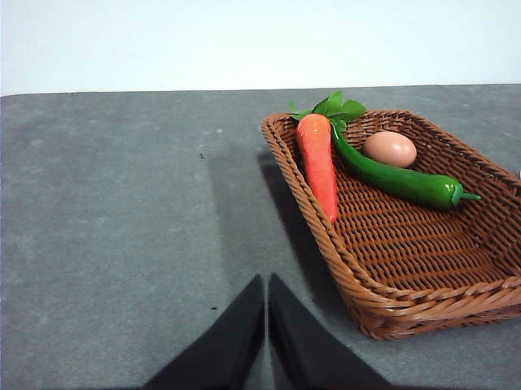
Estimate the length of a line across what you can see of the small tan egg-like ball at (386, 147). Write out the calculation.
Actual size ≈ 5.7 cm
Endpoints: (365, 142), (416, 154)
Apparent size = √((416 - 365)² + (154 - 142)²) = 52 px
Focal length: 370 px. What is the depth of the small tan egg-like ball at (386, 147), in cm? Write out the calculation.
Depth = focal length · actual size / apparent size = 370 · 5.7 / 52 = 40.6 cm
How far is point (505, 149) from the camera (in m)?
0.524
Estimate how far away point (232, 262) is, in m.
0.310
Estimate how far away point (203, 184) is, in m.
0.418
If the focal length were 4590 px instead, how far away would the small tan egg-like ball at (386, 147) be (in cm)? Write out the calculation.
Depth = focal length · actual size / apparent size = 4590 · 5.7 / 52 = 503.1 cm
